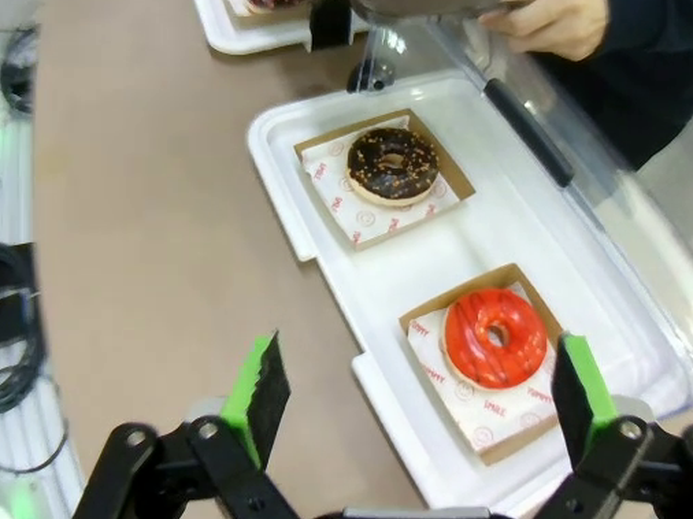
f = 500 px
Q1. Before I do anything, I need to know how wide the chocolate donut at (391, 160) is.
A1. 9 cm

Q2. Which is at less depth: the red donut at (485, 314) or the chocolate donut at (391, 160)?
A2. The red donut

